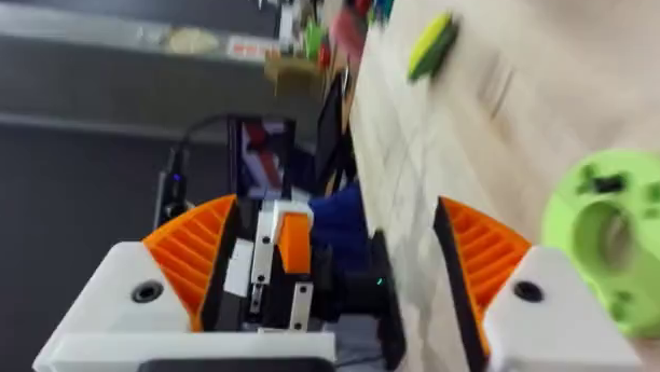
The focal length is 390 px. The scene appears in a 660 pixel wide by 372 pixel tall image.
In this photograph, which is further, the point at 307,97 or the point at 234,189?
the point at 307,97

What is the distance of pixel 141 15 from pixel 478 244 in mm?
4502

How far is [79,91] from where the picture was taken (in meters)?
3.052

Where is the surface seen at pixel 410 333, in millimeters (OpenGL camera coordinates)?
(97, -179, -480)

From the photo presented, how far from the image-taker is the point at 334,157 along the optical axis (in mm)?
1156

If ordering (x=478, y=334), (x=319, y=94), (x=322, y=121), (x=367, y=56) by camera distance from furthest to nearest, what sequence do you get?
(x=319, y=94), (x=322, y=121), (x=367, y=56), (x=478, y=334)

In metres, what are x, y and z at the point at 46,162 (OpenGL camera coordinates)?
(-1.808, 0.152, -2.508)

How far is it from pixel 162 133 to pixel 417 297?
117.91 inches

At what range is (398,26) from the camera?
633 mm

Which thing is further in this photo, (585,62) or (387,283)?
(387,283)

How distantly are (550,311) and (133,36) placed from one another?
3.867m

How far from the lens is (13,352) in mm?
1697

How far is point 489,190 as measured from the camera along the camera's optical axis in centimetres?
33.4

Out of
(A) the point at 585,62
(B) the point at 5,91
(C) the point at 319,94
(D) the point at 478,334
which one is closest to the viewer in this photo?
(D) the point at 478,334

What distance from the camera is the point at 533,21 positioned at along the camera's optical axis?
0.290 meters

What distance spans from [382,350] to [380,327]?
0.032 metres

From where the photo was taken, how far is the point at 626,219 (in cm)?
20.0

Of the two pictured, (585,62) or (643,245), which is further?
(585,62)

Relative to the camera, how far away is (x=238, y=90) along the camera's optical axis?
3.361m

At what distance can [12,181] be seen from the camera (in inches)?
92.18

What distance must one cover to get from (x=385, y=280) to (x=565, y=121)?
0.359 m

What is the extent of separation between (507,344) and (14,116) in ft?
12.082

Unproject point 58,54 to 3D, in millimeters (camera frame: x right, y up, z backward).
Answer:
(-2078, 1010, -2998)
